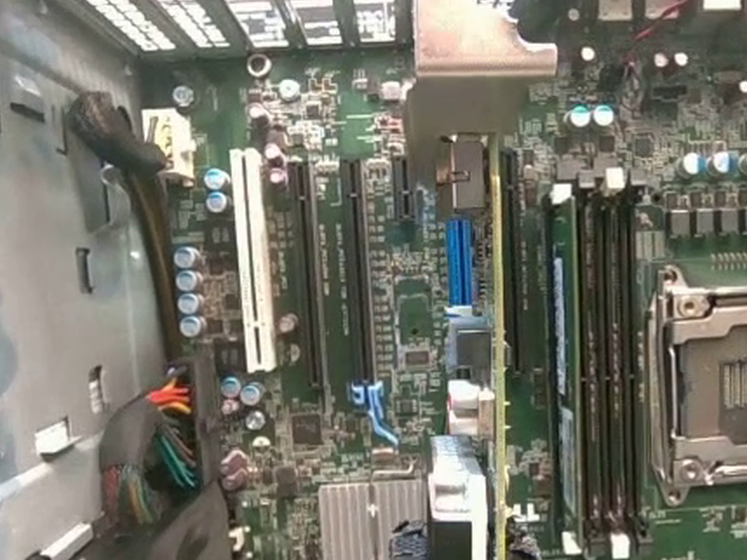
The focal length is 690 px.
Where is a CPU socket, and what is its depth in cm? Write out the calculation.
Pixel: (733, 350)
Endpoints: (734, 288), (741, 483)
Span in pixels = √((741 − 734)² + (483 − 288)²) = 195 px
Physical span ≈ 8.3 cm
Distance = focal length × physical span ÷ span in pixels = 690 × 8.3 ÷ 195 = 29.4 cm
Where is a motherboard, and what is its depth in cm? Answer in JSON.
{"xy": [714, 458], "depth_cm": 28.8}
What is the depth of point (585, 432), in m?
0.29
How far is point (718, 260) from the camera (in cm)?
28.5
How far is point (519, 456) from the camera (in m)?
0.29
